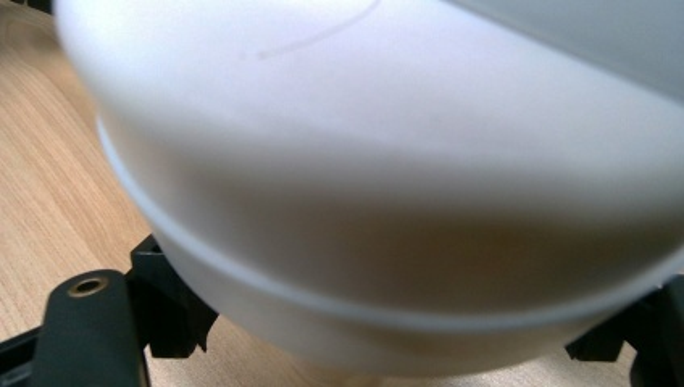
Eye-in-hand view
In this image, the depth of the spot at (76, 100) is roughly 20.1 cm.
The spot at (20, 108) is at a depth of 19.5 cm.
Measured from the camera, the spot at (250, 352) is 12.1 cm away.
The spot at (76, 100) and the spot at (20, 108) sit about 2.8 cm from each other.
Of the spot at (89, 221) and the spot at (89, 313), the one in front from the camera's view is the spot at (89, 313).
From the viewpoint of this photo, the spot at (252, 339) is 12.4 cm away.
